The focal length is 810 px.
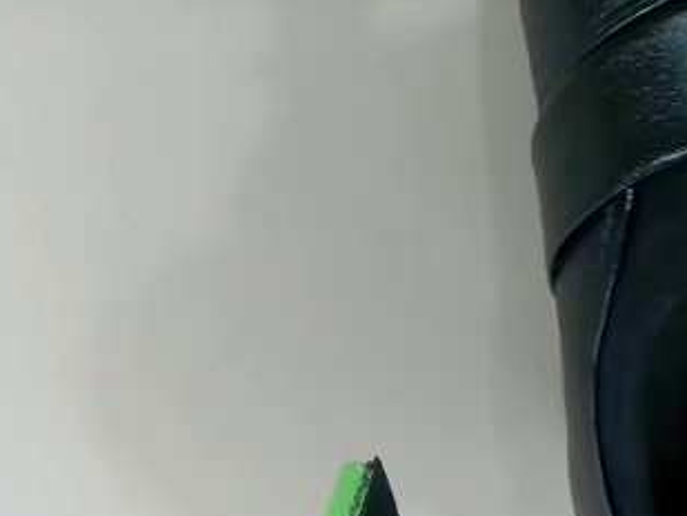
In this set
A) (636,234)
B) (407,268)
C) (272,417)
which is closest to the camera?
(636,234)

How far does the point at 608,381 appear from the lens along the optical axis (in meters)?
0.128

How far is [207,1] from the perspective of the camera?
18.8cm

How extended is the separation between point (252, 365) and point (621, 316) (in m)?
0.129

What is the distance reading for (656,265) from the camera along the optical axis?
110 millimetres

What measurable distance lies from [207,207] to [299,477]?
0.088 metres

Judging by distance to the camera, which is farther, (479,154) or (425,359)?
(425,359)

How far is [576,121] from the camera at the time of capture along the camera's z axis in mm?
121

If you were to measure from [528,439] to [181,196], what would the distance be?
12.1 centimetres

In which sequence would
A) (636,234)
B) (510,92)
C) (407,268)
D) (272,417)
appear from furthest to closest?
(272,417)
(407,268)
(510,92)
(636,234)

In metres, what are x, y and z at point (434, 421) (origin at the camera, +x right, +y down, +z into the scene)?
(0.026, 0.048, 0.230)

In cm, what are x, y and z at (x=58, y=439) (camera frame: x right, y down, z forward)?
(-9.2, 5.7, 24.3)

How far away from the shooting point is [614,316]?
0.121 m

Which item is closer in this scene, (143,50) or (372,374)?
(143,50)

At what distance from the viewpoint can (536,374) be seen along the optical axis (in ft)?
0.729

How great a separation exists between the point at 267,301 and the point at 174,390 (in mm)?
42

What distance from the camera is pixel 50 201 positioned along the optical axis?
212 mm

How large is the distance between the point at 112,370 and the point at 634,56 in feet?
0.576

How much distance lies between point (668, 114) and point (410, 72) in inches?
3.73

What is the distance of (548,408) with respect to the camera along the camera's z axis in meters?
0.226

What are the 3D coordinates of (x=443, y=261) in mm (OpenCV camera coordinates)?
(26, 1, 211)

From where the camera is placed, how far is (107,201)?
0.211 meters
